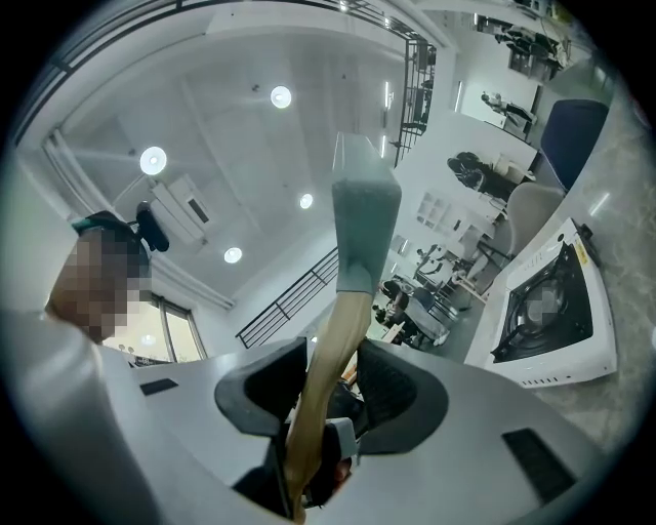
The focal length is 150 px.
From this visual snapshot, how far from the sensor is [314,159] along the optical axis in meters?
4.507

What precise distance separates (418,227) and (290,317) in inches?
159.19

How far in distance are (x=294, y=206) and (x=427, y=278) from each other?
14.666 ft

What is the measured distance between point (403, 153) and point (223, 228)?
571.7cm

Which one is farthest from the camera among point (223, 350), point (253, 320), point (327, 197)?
point (327, 197)

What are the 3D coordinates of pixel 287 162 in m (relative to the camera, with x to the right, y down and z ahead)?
(-1.268, -2.958, 3.984)

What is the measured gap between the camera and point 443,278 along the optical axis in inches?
118.67

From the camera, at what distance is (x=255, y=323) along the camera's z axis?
3.661 metres

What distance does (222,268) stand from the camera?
3.974 m

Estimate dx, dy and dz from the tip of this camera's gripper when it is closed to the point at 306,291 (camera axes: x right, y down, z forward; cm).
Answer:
(-63.0, 70.1, 396.2)

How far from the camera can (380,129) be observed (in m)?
5.210

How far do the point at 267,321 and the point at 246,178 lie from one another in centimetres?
374.6

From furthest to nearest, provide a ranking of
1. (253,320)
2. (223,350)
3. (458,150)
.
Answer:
1. (253,320)
2. (223,350)
3. (458,150)

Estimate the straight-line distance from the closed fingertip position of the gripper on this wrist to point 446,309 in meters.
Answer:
3.317

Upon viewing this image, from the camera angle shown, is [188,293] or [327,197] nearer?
[188,293]

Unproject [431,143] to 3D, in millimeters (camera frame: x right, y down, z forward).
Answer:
(1923, -2318, 2223)

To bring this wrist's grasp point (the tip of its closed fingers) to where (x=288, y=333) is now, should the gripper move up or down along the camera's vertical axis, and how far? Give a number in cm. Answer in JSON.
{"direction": "down", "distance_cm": 163.9}

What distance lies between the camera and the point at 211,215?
2.473 m

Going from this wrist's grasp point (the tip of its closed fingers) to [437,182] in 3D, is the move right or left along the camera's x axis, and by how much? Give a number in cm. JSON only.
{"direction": "right", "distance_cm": 222.2}

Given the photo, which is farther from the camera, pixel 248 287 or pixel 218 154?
pixel 248 287

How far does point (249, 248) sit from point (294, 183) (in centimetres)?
250.8

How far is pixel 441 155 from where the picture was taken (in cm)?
223.9

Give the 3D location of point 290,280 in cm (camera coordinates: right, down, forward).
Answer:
(-113.8, 47.9, 428.4)

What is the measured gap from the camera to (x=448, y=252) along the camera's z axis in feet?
10.881

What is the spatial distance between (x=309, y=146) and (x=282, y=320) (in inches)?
201.14

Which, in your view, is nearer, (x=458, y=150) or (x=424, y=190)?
(x=458, y=150)

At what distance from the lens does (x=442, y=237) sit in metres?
3.318
